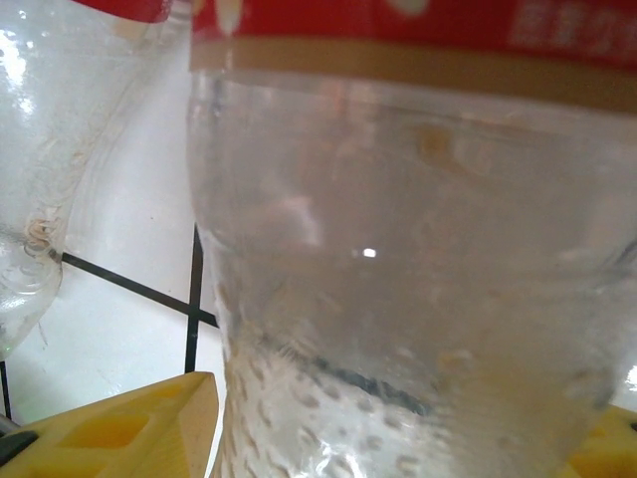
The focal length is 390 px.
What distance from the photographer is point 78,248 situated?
133 millimetres

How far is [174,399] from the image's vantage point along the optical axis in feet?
0.241

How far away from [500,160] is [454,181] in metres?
0.010

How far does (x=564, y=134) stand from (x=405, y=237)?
0.039 metres

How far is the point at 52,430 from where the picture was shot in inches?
2.52

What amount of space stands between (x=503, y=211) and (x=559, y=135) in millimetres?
19

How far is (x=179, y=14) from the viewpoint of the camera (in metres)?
0.096

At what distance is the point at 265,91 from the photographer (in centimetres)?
9.9

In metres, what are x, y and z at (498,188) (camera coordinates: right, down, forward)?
(0.039, -0.012, 0.085)

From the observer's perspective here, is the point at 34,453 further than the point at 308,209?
No

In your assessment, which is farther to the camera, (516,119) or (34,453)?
(516,119)

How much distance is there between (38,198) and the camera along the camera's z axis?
134 millimetres

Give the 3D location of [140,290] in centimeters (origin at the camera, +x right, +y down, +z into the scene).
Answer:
(-5.7, 1.5, 12.7)

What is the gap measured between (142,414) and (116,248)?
0.235ft

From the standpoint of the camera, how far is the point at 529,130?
8.2 cm

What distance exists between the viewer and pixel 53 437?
2.45 inches

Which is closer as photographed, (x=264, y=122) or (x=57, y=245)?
(x=264, y=122)
